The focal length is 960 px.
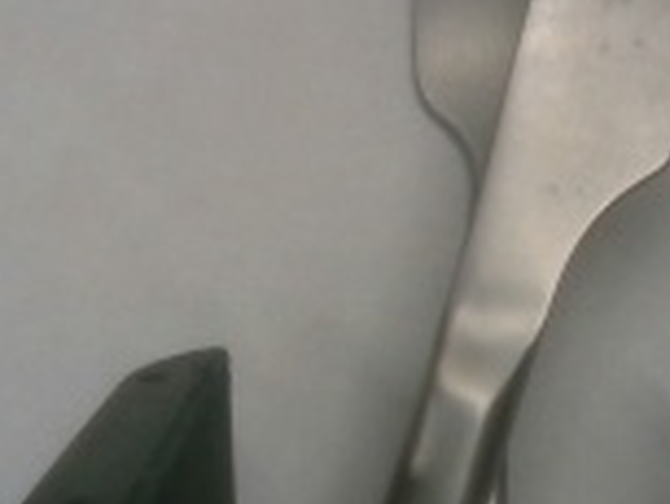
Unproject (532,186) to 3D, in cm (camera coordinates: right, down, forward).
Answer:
(2.3, -0.7, 11.1)

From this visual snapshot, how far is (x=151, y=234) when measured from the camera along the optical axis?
0.130 m

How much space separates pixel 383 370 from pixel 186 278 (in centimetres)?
2.9

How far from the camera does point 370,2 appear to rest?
13.8cm

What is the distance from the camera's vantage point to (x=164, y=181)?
133mm

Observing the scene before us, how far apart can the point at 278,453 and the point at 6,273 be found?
1.76 inches

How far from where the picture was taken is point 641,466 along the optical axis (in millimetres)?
113

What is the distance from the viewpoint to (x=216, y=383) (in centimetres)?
9.3

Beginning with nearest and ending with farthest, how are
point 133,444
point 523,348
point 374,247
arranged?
point 133,444 → point 523,348 → point 374,247

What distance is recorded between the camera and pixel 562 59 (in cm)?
11.4

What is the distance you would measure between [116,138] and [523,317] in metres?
0.063

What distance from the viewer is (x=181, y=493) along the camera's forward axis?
7.9 centimetres

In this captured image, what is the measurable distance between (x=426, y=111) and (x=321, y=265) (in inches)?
1.01

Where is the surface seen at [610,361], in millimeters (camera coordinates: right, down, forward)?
(35, 14, 117)

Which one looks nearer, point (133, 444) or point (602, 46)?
point (133, 444)

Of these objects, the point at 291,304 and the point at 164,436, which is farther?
the point at 291,304

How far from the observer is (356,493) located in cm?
11.6

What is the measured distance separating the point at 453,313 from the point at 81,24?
0.235 ft

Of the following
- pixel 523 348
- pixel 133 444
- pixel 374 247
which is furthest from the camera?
pixel 374 247

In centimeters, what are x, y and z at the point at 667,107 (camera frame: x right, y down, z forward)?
(3.9, -1.7, 11.0)

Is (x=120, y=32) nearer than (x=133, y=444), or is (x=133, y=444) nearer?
(x=133, y=444)

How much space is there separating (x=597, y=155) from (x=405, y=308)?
1.22 inches

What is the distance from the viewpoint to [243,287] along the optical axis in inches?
4.98
